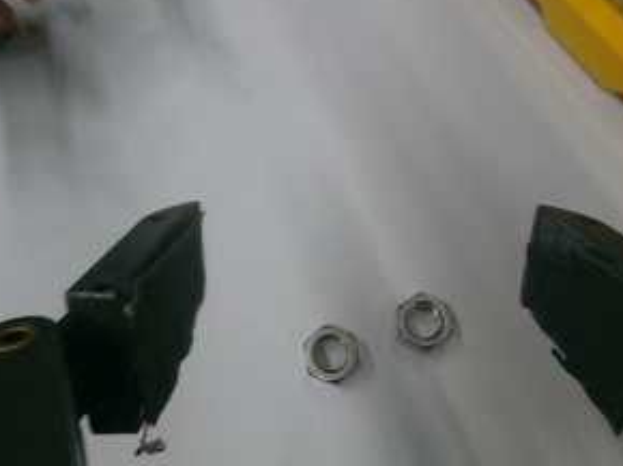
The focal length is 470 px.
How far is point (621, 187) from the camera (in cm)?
20.6
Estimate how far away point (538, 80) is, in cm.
23.5
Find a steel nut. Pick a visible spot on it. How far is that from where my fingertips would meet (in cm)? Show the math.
Where the fingertips would meet: pixel (353, 243), depth ≈ 11.2 cm
Steel nut: pixel (329, 368), depth ≈ 19.0 cm
Forward = object depth - fingertip depth = 19.0 - 11.2 = 7.8 cm
Right of the fingertips ≈ -0.3 cm
Down from the fingertips ≈ 5.7 cm
Straight-line distance = √(forward² + right² + down²) = √(7.8² + (-0.3)² + 5.7²) = 9.7 cm
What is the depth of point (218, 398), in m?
0.192
